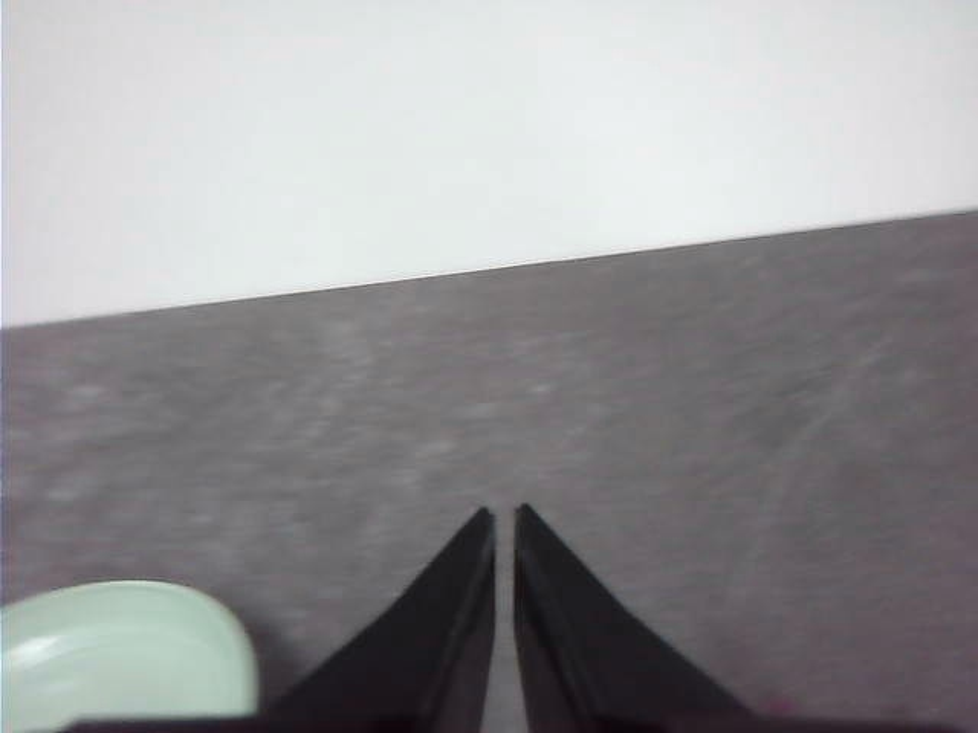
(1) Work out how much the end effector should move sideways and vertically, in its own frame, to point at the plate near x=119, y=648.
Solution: Shift 17.1 centimeters left and 15.9 centimeters down.
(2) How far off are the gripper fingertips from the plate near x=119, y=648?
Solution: 27.2 centimeters away.
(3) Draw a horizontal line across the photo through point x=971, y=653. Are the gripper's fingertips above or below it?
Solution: In the photo, the gripper's fingertips are above point x=971, y=653.
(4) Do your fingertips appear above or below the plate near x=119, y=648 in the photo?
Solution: The fingertips appear above the plate near x=119, y=648 in the photo.
